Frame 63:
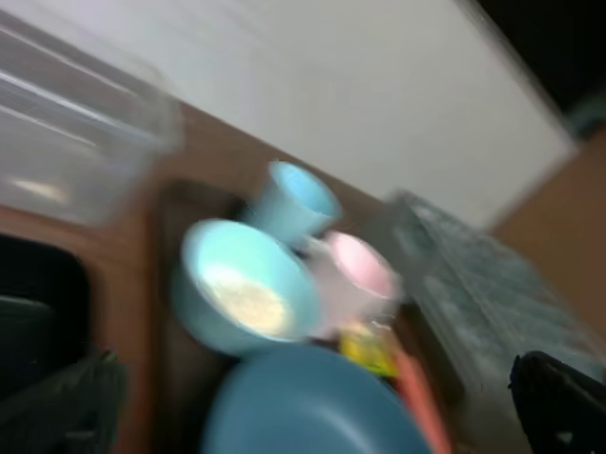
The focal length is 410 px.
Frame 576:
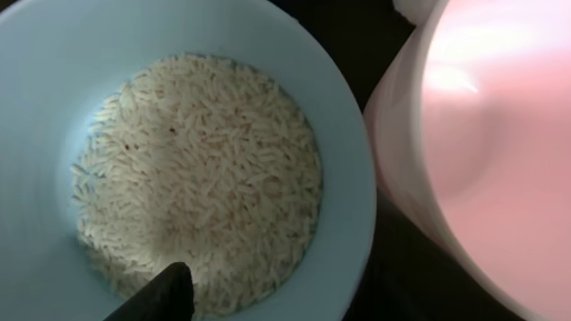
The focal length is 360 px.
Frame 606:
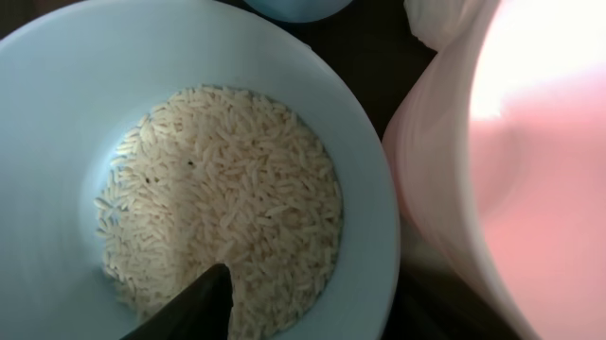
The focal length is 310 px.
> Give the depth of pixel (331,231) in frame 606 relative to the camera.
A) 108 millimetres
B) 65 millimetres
A)
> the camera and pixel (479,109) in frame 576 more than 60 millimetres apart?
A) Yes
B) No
A)
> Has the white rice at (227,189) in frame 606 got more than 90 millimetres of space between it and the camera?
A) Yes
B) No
A)
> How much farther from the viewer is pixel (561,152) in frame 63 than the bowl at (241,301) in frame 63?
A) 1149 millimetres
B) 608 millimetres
B)
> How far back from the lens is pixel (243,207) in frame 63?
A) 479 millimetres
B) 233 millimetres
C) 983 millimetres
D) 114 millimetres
A)
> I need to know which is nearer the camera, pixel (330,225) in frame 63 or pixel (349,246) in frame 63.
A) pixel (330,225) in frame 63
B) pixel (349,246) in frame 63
B)
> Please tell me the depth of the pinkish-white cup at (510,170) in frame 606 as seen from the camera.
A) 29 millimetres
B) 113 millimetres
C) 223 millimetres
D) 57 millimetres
B)
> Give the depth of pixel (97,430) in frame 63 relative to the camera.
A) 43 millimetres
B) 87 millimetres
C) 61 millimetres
B)
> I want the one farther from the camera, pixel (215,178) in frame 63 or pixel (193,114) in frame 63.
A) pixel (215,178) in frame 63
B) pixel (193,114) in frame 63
B)
